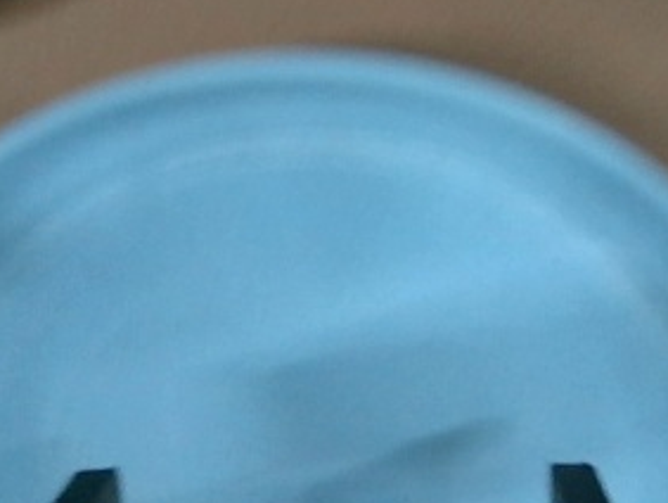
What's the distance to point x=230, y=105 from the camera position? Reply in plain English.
Relative to the camera, point x=230, y=105 sits at a depth of 16 cm.

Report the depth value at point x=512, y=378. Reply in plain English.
From the lens, point x=512, y=378 is about 18 cm away.

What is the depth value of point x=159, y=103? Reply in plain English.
The range from the camera to point x=159, y=103 is 16 cm.

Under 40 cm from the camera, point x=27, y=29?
yes

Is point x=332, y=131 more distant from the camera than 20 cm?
no

